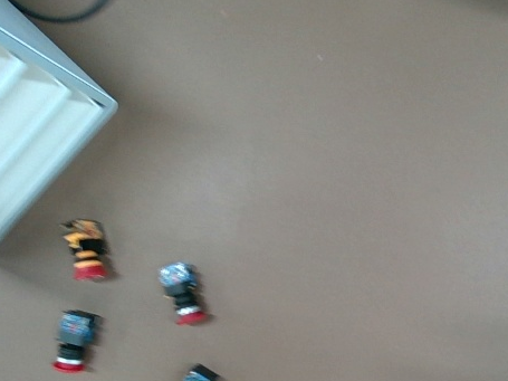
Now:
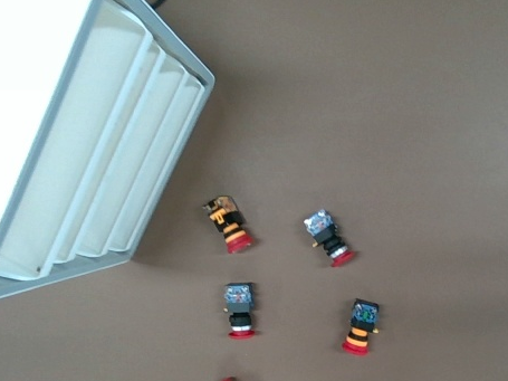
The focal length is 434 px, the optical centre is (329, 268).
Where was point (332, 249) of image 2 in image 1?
[180, 306]
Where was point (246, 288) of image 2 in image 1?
[84, 321]
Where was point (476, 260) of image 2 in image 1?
[333, 360]
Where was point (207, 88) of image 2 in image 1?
[105, 111]
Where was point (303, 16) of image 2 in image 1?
[220, 67]
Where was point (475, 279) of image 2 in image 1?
[327, 380]
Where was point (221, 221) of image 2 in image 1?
[75, 246]
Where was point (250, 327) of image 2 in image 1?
[81, 362]
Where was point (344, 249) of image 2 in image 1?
[195, 310]
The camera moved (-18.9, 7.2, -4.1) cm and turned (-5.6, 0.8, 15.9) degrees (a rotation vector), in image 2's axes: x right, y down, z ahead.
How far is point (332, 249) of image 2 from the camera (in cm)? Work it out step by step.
Match in image 1: (180, 306)
Lens distortion: small
Corrected for the turn = (180, 306) rotated by (5.6, -0.8, -15.9) degrees = (185, 304)
Parallax in x = 185 - 332 = -147 px
Pixels from centre = 185 - 329 = -144 px
Depth = (focal length · move right - pixels from centre · move ahead) / parallax = (434 · (-18.9) - (-144) · (-4.1)) / (-147) = (-8202.6 - 590.4) / (-147) = -8793 / (-147) = 59.8 cm
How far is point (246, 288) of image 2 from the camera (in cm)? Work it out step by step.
Match in image 1: (84, 321)
Lens distortion: small
Corrected for the turn = (84, 321) rotated by (5.6, -0.8, -15.9) degrees = (98, 344)
Parallax in x = 98 - 246 = -148 px
Pixels from centre = 98 - 329 = -231 px
Depth = (focal length · move right - pixels from centre · move ahead) / parallax = (434 · (-18.9) - (-231) · (-4.1)) / (-148) = (-8202.6 - 947.1) / (-148) = -9149.7 / (-148) = 61.8 cm
